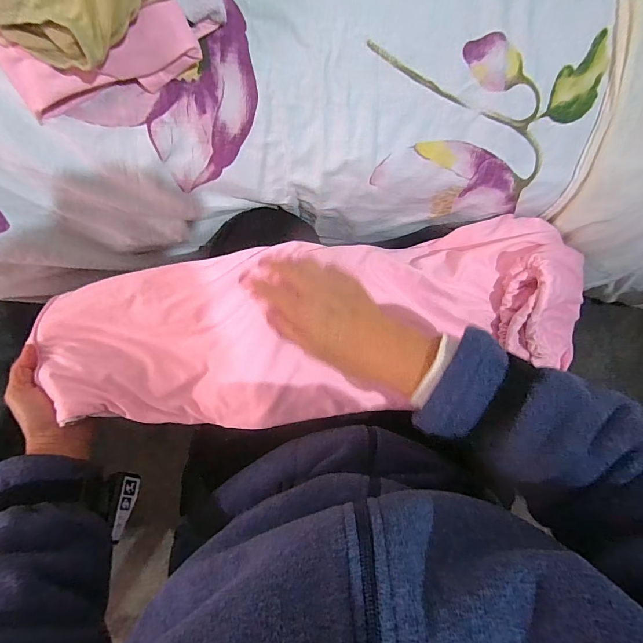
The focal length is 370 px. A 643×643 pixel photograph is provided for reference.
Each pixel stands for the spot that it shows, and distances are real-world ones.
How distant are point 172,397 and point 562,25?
0.54 m

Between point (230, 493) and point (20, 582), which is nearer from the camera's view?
point (20, 582)

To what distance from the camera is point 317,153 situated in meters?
0.36

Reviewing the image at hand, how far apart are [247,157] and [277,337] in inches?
7.20

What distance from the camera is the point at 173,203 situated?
0.39 m

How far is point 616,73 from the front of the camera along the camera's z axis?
0.36 meters

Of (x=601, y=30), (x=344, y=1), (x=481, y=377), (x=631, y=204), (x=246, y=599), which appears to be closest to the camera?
(x=246, y=599)

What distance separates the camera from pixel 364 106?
0.35 m

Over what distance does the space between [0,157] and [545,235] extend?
21.88 inches

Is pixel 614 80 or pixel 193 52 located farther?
pixel 614 80

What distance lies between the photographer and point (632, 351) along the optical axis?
99.9 cm

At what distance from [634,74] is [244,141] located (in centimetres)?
38.3

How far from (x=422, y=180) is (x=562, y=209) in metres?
0.18

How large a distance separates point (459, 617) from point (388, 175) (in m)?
0.36

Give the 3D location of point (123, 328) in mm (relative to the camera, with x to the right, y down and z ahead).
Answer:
(-223, 7, 413)

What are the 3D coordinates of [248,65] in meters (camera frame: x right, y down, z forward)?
(-0.063, -0.224, 0.321)

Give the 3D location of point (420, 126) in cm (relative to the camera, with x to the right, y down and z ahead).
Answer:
(9.8, -19.3, 36.4)

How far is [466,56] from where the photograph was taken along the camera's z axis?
1.132 ft

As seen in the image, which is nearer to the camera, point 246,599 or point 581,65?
point 246,599

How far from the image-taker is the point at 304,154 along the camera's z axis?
365 millimetres

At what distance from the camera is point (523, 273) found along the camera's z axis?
39.6cm

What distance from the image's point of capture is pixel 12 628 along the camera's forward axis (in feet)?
0.85

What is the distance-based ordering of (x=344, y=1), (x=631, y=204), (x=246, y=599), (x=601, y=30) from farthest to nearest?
(x=631, y=204) > (x=601, y=30) > (x=344, y=1) > (x=246, y=599)
